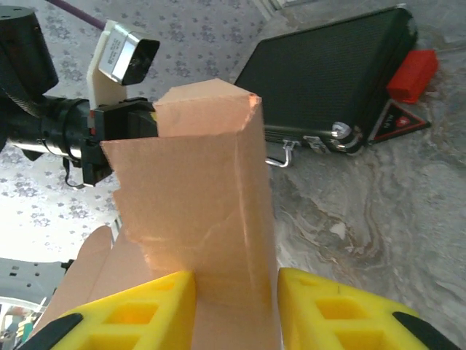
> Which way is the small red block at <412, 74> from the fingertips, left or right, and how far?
right 22.0 centimeters
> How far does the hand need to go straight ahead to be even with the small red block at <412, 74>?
approx. 29.7 centimeters
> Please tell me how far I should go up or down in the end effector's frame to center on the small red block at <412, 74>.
up 3.6 centimeters
